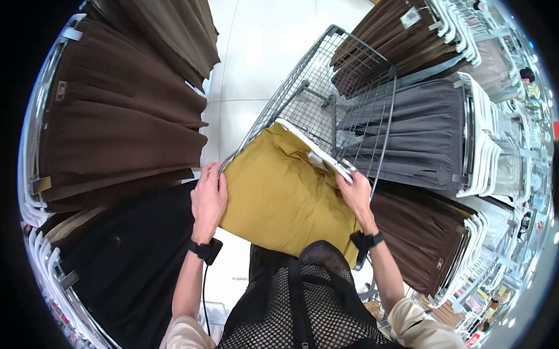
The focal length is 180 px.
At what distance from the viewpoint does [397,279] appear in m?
0.305

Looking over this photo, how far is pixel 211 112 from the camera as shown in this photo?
47.81 inches

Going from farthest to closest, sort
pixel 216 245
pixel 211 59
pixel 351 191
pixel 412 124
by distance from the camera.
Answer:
pixel 211 59 > pixel 412 124 > pixel 351 191 > pixel 216 245

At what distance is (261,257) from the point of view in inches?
20.57

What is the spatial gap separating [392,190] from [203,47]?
1.067 meters

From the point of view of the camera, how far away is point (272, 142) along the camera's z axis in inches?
22.87

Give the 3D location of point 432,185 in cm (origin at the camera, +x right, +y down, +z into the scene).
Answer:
(45.0, 2.8, 38.8)

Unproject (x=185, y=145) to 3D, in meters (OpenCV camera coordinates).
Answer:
(-0.331, -0.103, 0.569)

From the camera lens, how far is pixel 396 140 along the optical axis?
57.2 cm

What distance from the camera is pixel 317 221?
1.411ft

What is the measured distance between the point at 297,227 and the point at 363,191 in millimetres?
185

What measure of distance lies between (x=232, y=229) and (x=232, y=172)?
0.463 ft

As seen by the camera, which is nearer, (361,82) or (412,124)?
(412,124)

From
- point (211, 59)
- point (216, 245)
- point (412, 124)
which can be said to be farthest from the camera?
point (211, 59)

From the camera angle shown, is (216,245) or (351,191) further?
(351,191)

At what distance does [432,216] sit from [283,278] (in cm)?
55.2

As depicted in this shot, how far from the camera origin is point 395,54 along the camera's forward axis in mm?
494

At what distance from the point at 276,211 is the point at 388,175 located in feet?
1.525

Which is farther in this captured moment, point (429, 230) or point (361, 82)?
point (361, 82)

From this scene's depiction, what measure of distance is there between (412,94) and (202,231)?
76.5 centimetres

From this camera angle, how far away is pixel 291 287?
0.298 meters

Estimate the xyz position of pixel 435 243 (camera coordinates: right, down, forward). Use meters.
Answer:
(0.531, 0.232, 0.409)

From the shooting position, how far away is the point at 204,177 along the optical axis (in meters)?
0.382
